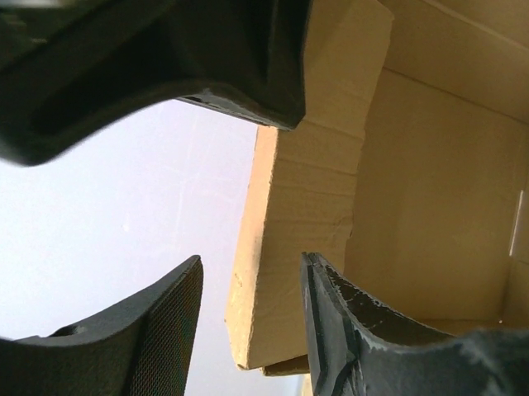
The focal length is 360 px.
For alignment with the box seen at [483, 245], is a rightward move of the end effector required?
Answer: yes
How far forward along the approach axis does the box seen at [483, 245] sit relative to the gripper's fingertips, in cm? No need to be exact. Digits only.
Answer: 10
